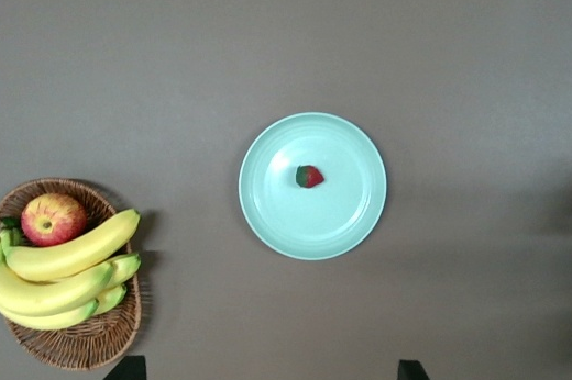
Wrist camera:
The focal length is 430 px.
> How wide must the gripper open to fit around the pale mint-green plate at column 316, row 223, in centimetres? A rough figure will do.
20 cm
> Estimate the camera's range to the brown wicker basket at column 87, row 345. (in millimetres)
628 mm
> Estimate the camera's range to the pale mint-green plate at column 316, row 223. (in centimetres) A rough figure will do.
60 cm
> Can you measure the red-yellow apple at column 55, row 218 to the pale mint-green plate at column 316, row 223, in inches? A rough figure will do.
13 in
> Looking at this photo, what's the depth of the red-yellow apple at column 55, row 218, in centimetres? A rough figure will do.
54 cm
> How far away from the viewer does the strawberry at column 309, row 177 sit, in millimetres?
565 mm
